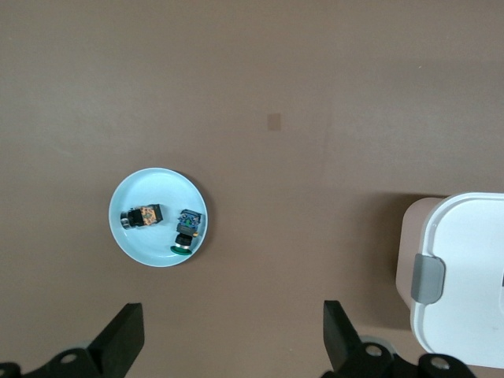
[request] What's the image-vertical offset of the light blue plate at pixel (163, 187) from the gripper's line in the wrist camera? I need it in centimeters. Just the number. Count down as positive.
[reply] -3.7
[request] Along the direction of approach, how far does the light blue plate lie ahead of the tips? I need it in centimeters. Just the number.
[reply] 40.8
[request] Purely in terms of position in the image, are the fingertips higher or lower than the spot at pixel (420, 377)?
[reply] higher
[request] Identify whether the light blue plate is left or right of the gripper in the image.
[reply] left
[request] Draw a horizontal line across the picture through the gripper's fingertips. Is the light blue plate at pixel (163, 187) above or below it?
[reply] above
